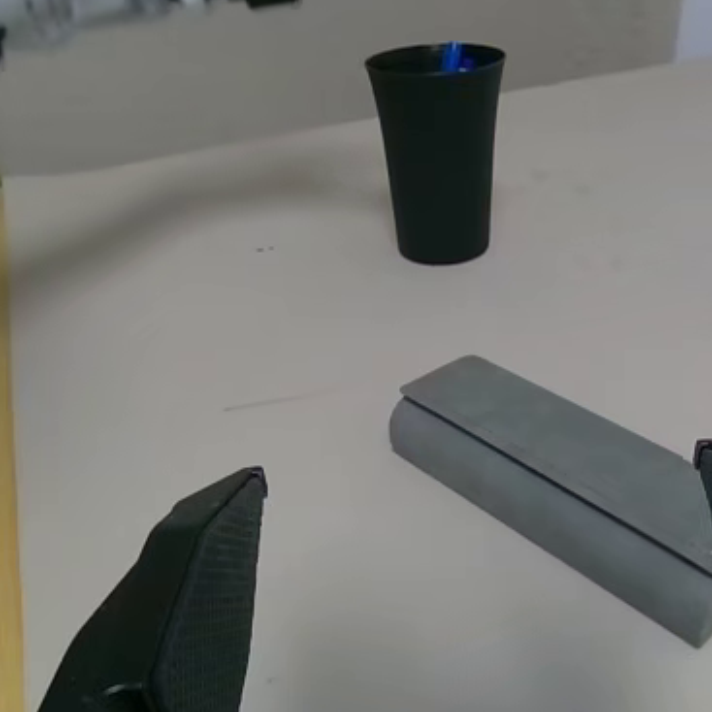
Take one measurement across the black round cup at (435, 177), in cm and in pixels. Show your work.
Physical span ≈ 13.2 cm
Opposite edges: (435, 45), (435, 262)
Span in pixels = 262 − 45 = 217 px
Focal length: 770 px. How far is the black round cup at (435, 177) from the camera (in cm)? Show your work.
Depth = focal length × physical span / span in pixels = 770 × 13.2 / 217 = 46.8 cm
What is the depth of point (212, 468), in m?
0.341
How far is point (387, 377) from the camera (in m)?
0.395
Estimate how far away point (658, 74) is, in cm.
85.6
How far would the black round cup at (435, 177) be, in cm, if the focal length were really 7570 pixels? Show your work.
Depth = focal length × physical span / span in pixels = 7570 × 13.2 / 217 = 460.5 cm
